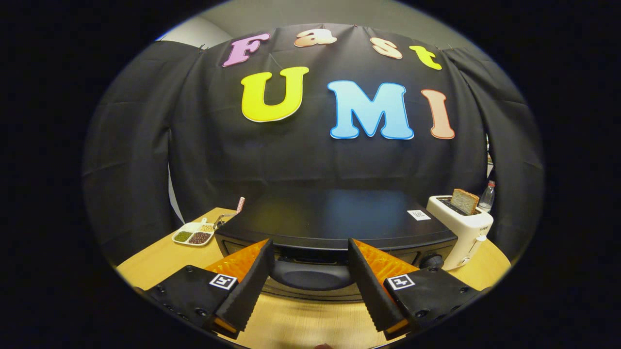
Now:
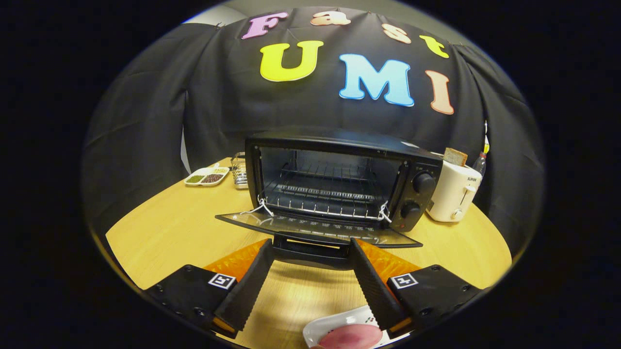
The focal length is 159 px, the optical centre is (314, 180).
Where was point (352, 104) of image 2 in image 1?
[347, 145]
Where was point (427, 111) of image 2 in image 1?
[427, 140]
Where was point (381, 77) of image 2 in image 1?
[375, 107]
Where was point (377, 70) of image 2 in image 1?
[371, 98]
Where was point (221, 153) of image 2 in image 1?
[210, 203]
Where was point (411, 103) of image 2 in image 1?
[411, 135]
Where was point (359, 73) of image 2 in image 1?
[351, 105]
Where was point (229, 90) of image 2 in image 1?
[212, 132]
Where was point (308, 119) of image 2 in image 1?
[299, 166]
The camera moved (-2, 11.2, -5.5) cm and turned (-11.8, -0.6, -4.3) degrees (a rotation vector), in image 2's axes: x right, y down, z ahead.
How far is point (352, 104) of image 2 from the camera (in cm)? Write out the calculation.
Match in image 1: (347, 145)
Lens distortion: too large to triangulate
Estimated depth: about 60.8 cm
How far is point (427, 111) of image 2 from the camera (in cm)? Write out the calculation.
Match in image 1: (427, 140)
Lens distortion: too large to triangulate
Estimated depth: about 55.7 cm
